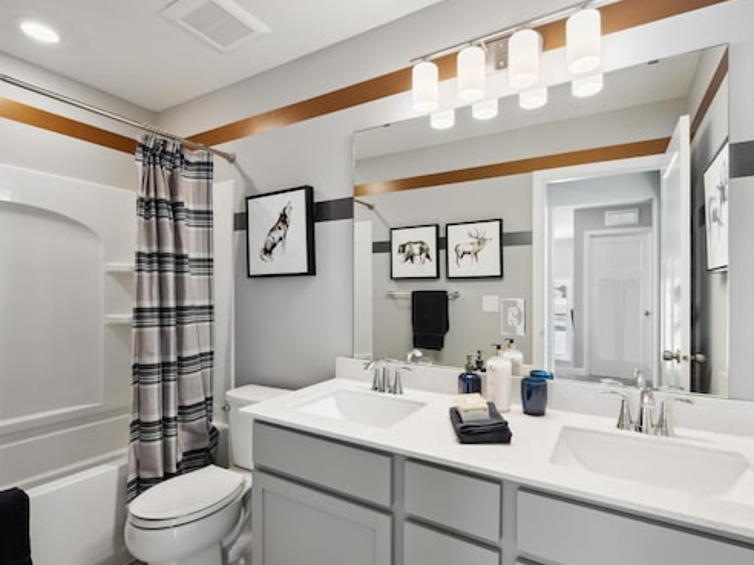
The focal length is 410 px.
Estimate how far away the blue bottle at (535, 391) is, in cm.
143.7
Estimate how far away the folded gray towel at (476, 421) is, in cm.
119.9
